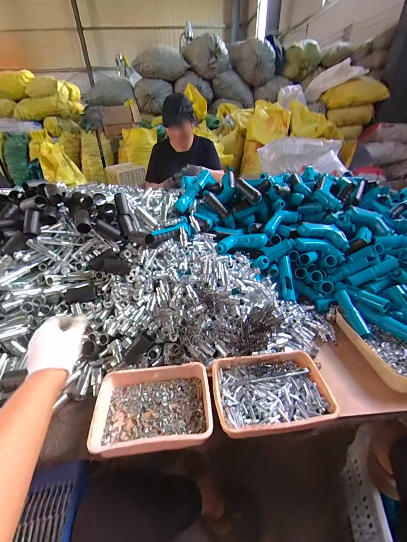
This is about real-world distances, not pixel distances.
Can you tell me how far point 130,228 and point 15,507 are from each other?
53.4 cm

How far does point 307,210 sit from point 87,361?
75.6cm

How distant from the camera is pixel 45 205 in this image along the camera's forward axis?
0.605 meters

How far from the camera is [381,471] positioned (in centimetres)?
57.4

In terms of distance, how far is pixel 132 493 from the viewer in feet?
1.609

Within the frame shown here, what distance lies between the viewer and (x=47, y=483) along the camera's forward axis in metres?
0.569

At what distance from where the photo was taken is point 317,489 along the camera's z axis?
82.0cm

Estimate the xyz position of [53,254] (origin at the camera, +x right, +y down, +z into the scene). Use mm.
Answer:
(-374, -41, 604)

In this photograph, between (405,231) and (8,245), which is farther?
(405,231)

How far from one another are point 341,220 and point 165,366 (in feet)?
2.036

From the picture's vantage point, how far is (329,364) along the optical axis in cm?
53.0

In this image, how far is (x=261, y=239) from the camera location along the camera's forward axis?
668 mm

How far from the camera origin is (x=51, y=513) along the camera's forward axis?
540 millimetres

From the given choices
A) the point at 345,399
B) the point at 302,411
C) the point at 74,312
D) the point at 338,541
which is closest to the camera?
the point at 302,411

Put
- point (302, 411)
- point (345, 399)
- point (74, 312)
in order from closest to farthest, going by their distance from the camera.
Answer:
point (302, 411) < point (345, 399) < point (74, 312)

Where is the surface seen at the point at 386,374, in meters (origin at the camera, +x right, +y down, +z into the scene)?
(0.352, 0.199, 0.467)

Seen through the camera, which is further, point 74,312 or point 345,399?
point 74,312

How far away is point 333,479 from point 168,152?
72.21 inches

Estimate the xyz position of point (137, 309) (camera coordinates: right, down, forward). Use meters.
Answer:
(-0.156, 0.091, 0.571)

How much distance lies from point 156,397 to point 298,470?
73.4 centimetres

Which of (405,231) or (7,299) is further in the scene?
(405,231)

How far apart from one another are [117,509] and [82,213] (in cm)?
63.3

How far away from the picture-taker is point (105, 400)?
47.2cm
